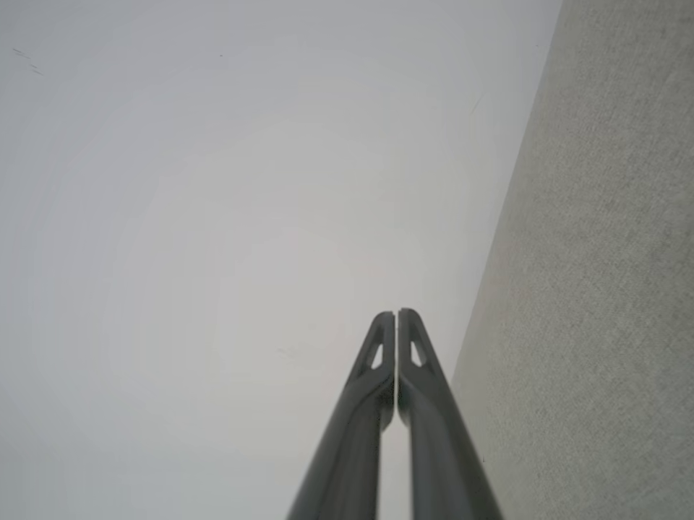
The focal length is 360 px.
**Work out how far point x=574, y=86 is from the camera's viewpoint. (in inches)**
Somewhere near 9.6 in.

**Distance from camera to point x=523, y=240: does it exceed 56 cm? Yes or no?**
No

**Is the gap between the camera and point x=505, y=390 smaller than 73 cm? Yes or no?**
Yes

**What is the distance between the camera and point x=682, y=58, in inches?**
Its depth is about 5.6 in.

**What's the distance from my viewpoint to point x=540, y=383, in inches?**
Maybe 9.7 in.

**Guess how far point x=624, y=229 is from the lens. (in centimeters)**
About 17.3 cm.

